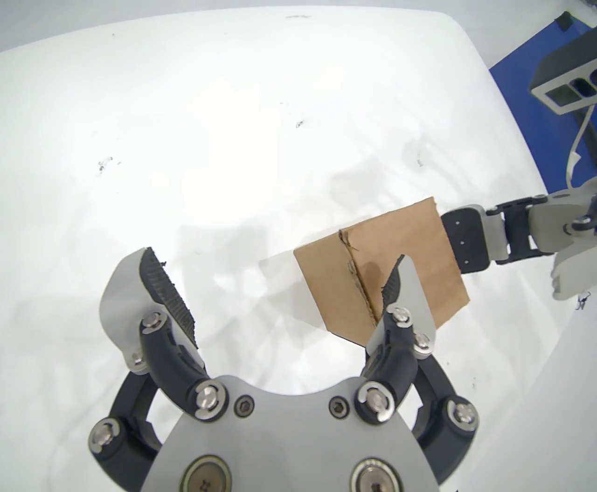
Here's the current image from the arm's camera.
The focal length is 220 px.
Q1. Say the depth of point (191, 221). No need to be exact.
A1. 18 cm

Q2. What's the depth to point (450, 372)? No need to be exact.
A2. 24 cm

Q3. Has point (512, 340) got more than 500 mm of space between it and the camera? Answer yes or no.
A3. no

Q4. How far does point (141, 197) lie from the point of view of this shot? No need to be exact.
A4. 17 cm

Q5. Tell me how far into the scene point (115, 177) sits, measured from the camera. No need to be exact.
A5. 17 cm

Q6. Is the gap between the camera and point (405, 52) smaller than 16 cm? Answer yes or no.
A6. no

